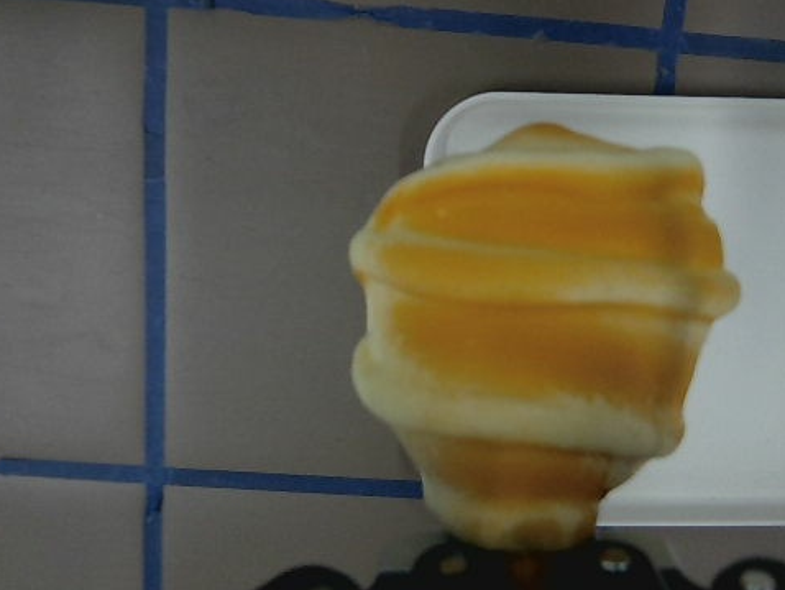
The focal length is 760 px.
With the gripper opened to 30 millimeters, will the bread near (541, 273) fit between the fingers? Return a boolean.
false
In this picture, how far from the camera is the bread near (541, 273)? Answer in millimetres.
roughly 113 millimeters
